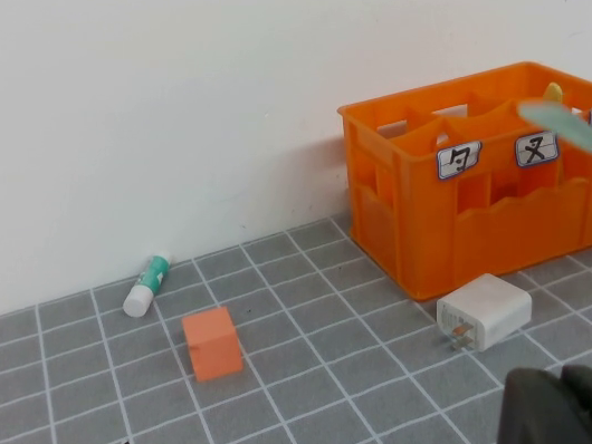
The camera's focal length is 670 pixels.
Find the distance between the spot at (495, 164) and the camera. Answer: 20.6 inches
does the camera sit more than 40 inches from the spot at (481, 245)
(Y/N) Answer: N
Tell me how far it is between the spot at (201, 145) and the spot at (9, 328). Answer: 9.3 inches
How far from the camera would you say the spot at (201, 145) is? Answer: 24.5 inches
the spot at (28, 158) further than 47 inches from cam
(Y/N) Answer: N
